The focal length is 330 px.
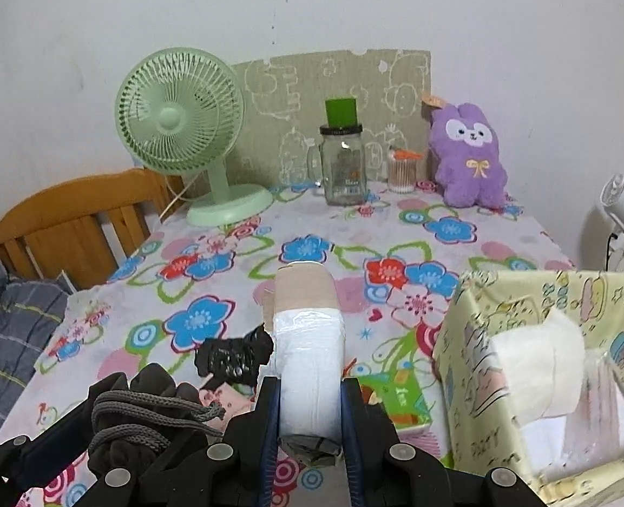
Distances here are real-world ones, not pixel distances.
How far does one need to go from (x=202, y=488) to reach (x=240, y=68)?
0.714 m

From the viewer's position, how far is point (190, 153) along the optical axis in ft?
1.595

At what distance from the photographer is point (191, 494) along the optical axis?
0.055 metres

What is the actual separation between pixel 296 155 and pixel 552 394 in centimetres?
63.6

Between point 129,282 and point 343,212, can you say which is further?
point 343,212

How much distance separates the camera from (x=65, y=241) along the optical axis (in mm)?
822

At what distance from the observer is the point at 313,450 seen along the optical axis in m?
0.103

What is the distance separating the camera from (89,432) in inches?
4.04

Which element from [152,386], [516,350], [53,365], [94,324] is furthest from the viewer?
[94,324]

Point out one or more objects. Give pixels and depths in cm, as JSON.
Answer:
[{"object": "table", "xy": [518, 236], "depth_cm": 45.0}, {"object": "jar", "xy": [343, 164], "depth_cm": 54.9}, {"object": "yellow fabric box", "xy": [480, 367], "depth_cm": 15.2}, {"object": "white roll", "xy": [308, 361], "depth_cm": 11.9}, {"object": "plush toy", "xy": [470, 156], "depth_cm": 52.5}, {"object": "fabric bin", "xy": [577, 377], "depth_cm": 17.6}]

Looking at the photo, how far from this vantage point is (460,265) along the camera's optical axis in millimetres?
394

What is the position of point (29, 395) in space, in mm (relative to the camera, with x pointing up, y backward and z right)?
(-153, -266, -343)

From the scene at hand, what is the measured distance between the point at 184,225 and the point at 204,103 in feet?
0.835

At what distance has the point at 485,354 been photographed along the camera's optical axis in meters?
0.152

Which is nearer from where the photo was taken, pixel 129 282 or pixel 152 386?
pixel 152 386

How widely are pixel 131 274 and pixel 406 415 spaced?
0.453 m

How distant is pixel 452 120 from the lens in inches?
21.76

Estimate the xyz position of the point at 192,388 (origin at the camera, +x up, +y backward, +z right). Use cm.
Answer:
(-5.8, -13.2, -5.3)
